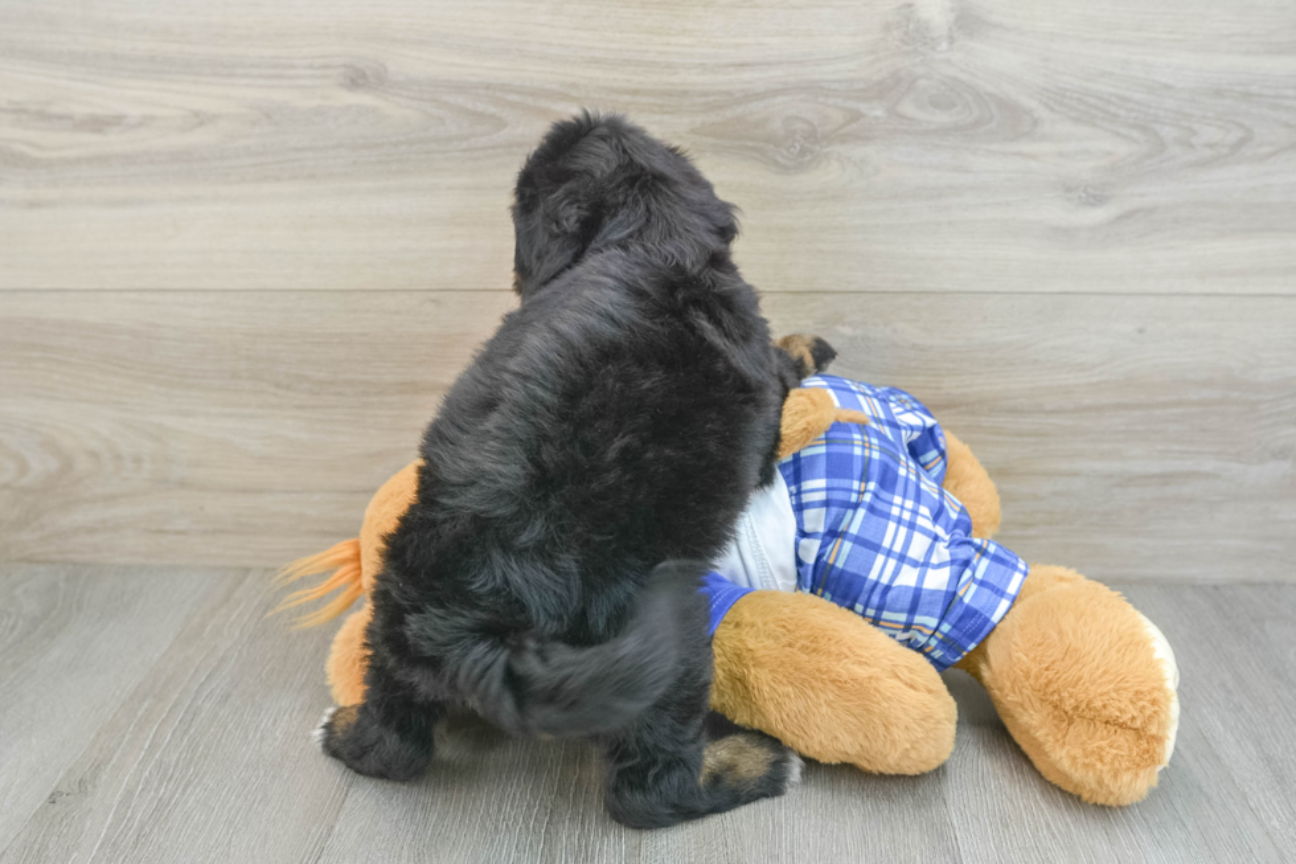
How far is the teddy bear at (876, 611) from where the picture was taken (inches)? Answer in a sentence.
Looking through the camera, the teddy bear at (876, 611) is about 24.5 inches away.
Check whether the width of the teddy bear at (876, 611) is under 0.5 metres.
yep
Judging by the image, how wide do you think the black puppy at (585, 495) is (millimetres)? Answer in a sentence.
The black puppy at (585, 495) measures 154 millimetres across.
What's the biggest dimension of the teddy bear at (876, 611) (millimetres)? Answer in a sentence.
At full length, the teddy bear at (876, 611) measures close to 497 millimetres.
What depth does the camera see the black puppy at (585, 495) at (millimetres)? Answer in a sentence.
The black puppy at (585, 495) sits 525 millimetres from the camera.
